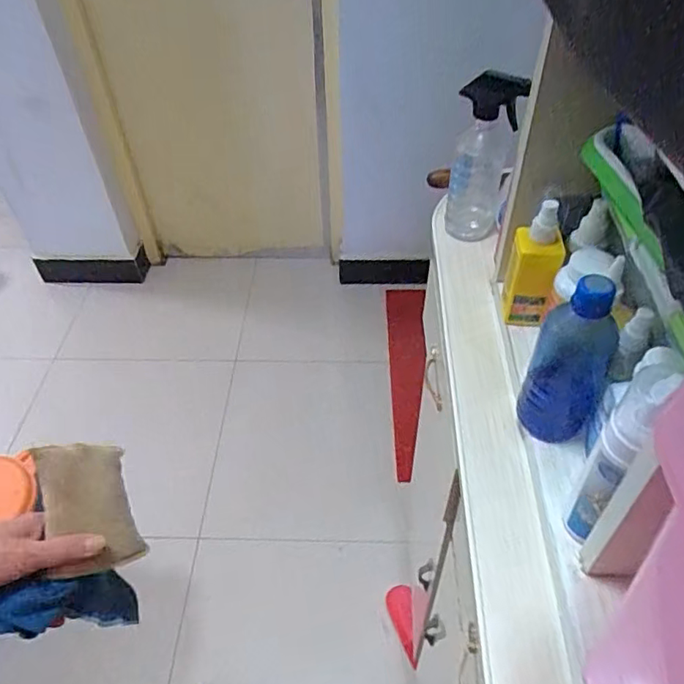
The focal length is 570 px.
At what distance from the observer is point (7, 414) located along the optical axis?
1794 mm

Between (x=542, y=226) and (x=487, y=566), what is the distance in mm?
338

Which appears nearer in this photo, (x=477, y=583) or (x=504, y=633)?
(x=504, y=633)

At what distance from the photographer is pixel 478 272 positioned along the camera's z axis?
782 millimetres

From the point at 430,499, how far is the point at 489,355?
0.871m

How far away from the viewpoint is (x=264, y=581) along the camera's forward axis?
4.506 feet

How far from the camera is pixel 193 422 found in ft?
5.718

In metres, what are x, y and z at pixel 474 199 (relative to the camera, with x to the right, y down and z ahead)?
(0.184, -0.198, 0.791)

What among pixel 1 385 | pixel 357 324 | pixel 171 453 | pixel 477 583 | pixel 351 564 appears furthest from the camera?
pixel 357 324

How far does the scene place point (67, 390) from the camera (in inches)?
72.35

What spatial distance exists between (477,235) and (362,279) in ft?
4.329

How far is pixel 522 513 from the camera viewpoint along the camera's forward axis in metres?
0.538

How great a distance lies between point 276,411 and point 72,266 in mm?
964

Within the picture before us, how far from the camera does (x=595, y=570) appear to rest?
0.457 meters

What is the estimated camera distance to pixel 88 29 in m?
1.348

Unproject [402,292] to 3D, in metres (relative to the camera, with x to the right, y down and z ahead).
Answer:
(0.222, -0.181, 2.090)

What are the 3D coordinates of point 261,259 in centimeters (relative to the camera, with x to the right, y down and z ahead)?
(-31.0, -31.8, 220.1)

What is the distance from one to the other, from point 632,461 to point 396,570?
3.527 feet

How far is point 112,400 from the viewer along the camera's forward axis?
6.038 feet

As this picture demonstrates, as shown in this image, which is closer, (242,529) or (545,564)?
(545,564)

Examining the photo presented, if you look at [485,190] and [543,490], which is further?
[485,190]

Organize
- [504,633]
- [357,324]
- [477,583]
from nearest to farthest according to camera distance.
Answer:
[504,633] → [477,583] → [357,324]

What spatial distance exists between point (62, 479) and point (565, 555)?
441 mm
